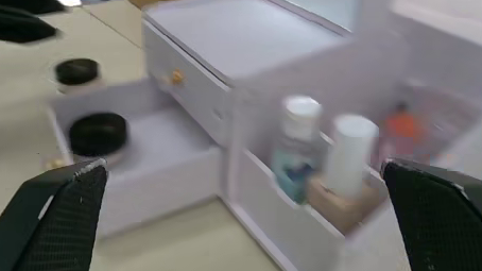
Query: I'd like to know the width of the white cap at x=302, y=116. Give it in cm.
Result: approximately 2.3 cm
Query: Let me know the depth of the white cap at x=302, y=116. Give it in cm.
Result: approximately 25.5 cm
